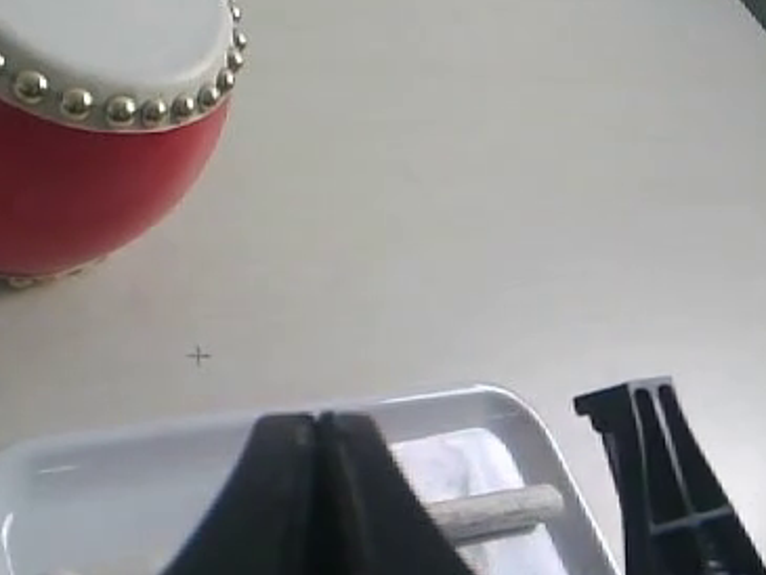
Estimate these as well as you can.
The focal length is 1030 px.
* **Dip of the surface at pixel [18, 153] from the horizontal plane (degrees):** 79
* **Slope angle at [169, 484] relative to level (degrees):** 2
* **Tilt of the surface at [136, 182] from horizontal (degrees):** 82
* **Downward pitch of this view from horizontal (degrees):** 40
